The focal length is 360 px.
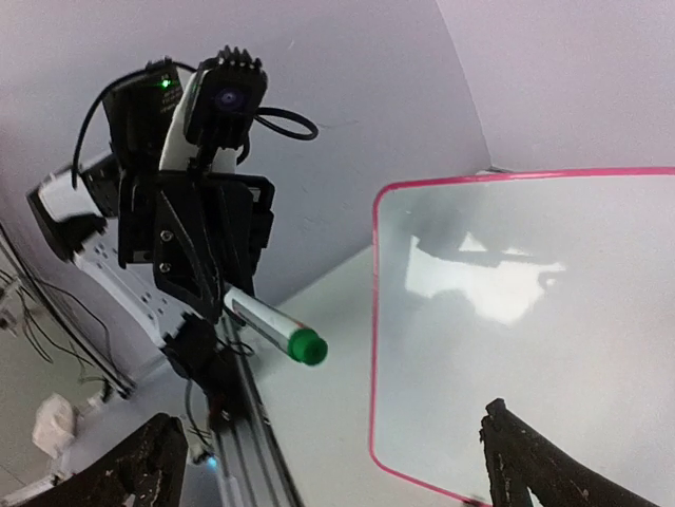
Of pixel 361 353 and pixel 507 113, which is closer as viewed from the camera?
pixel 361 353

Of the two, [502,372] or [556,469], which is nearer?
[556,469]

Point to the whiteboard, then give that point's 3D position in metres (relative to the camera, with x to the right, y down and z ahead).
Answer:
(527, 317), at (0.149, 0.048, 0.243)

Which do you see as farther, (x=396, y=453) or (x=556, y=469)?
(x=396, y=453)

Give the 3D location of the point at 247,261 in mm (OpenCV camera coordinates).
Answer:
(-40, 4, 174)

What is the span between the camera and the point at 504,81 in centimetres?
66.7

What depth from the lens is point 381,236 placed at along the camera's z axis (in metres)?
0.33

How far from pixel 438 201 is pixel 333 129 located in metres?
0.47

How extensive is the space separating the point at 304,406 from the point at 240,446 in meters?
0.11

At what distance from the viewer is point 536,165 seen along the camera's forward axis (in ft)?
2.40

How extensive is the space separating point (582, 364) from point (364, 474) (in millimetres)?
277

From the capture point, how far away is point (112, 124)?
233mm

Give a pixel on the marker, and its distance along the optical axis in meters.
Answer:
(276, 326), 0.109 meters

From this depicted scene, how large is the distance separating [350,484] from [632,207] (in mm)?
393

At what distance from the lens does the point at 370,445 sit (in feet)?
1.16

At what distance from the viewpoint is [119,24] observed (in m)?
0.49

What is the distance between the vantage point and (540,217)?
23.3 cm

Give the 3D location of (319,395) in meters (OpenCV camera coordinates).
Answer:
(-0.016, 0.207, 0.505)

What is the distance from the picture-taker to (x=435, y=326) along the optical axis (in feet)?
0.98
